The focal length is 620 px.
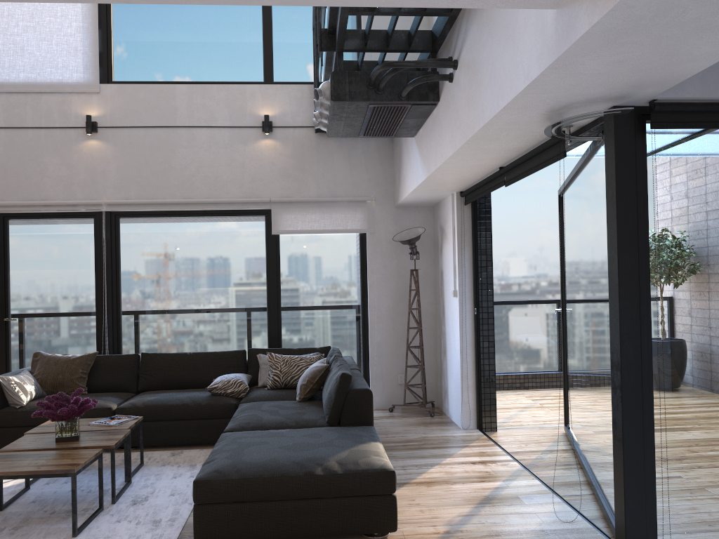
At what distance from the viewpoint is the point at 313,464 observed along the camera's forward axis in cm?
314

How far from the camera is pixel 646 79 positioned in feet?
8.06

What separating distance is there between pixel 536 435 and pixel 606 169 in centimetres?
298

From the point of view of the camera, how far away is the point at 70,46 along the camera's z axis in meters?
6.09

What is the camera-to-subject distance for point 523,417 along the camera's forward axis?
5946 millimetres

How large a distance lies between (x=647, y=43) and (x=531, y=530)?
2328mm

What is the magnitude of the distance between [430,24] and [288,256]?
296cm

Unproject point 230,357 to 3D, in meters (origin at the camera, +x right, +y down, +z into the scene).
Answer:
(-1.18, 0.72, 5.71)

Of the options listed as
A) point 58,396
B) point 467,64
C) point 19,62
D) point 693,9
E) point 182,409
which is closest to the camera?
point 693,9

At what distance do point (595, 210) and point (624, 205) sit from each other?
744mm

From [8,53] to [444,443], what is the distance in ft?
18.0

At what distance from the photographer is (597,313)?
11.7ft

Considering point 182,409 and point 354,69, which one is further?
point 182,409

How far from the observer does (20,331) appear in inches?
241

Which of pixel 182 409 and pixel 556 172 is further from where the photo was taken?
pixel 556 172

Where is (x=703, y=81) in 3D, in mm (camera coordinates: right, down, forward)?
(1501, -862, 2719)

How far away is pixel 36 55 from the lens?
239 inches

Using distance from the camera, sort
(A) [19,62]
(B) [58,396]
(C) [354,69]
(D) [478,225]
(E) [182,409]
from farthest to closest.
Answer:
(A) [19,62] > (D) [478,225] > (E) [182,409] > (C) [354,69] > (B) [58,396]

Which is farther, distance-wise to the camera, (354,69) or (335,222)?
(335,222)

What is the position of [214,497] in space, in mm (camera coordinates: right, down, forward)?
(-700, 1054, 3007)

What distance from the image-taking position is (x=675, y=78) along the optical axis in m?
2.45

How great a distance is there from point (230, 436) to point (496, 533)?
166 centimetres

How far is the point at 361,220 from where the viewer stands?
248 inches
